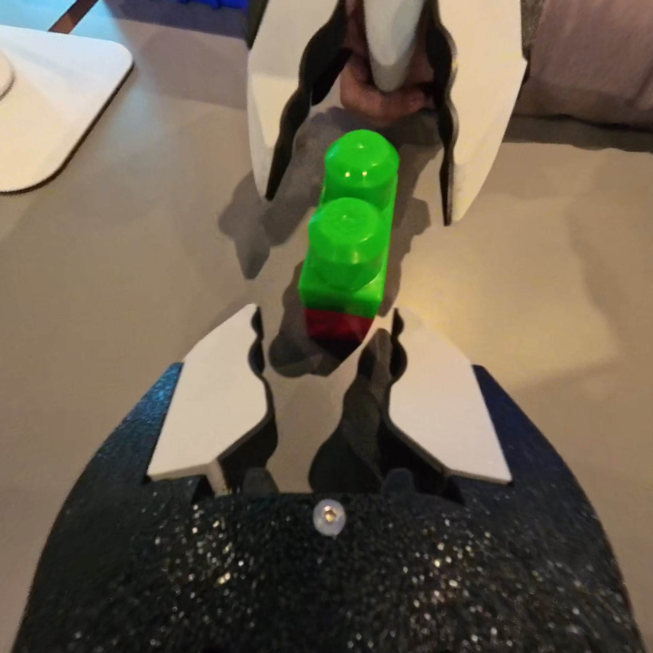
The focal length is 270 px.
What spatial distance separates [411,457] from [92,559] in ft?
0.21

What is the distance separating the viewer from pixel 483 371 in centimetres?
8.8

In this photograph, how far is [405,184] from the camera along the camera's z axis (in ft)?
0.63

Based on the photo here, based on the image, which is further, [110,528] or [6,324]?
[6,324]

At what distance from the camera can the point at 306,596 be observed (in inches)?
1.61

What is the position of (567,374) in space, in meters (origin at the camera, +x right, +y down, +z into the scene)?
(0.131, 0.026, 0.150)

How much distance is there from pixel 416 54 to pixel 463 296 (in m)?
0.12

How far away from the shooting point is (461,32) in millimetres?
97

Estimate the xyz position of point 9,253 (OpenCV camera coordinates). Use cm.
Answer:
(-19.1, -4.4, 16.5)

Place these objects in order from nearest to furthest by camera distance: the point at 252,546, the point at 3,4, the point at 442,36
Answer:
the point at 252,546
the point at 442,36
the point at 3,4

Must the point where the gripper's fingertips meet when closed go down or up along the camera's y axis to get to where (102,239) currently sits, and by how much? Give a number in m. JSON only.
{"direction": "up", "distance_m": 0.046}

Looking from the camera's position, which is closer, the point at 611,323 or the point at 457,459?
the point at 457,459

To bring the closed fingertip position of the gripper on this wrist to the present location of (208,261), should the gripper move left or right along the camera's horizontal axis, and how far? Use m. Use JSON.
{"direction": "left", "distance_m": 0.072}

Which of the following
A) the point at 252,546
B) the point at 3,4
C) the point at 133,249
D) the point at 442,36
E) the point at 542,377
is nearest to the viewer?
the point at 252,546

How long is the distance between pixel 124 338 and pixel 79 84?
0.728 feet

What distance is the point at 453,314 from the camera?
16.0 centimetres

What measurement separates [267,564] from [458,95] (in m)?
0.14

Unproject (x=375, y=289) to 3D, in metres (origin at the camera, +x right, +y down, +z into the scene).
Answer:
(0.018, -0.013, 0.101)

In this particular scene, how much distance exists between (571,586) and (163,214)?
0.23 m

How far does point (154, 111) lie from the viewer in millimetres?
212

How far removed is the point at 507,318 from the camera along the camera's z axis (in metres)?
0.16

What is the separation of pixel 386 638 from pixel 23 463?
0.575ft

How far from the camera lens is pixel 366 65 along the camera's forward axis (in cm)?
15.6

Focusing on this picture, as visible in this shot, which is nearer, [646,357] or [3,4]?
[646,357]

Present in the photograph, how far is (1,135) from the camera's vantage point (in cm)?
19.3

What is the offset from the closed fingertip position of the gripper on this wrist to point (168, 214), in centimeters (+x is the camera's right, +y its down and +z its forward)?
(-10.4, -6.4, 3.5)

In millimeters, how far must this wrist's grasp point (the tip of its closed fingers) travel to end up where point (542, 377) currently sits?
123
